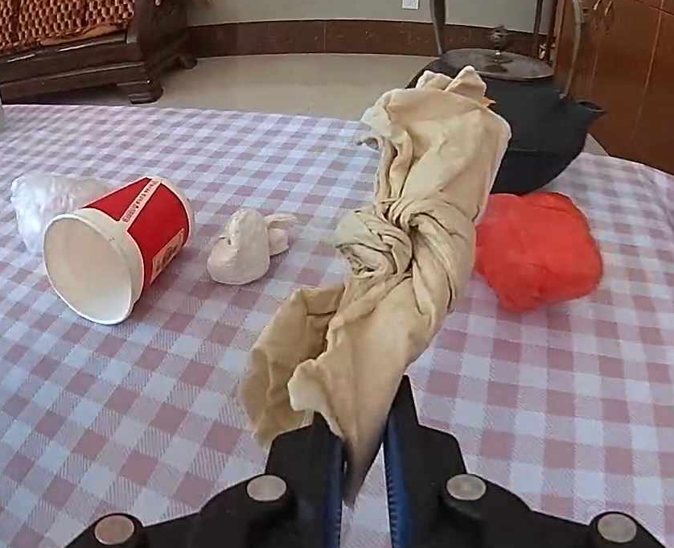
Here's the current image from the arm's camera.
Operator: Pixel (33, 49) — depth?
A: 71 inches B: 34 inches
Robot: A
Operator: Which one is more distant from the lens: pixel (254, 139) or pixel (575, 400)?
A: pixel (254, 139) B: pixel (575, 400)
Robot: A
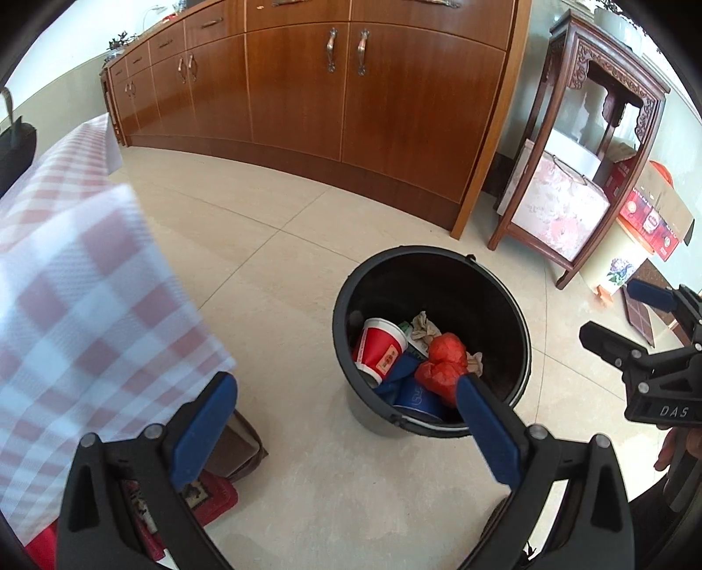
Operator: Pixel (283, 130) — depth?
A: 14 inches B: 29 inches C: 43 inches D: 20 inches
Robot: B
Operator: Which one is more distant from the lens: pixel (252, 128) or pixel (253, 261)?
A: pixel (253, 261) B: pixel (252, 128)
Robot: B
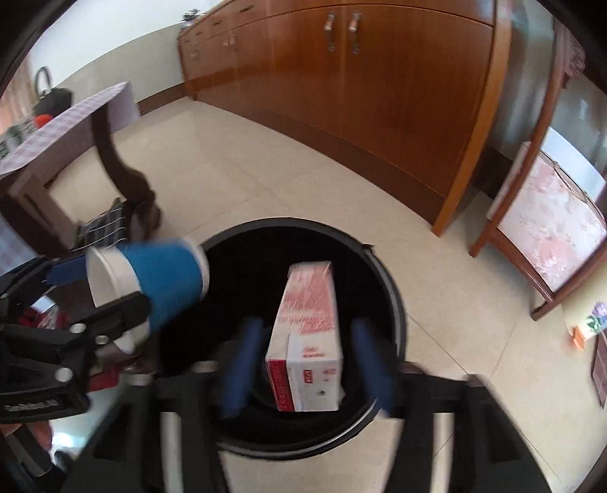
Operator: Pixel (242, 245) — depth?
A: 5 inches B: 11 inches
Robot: B
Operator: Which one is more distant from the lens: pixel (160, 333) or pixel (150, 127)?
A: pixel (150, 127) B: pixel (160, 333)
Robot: A
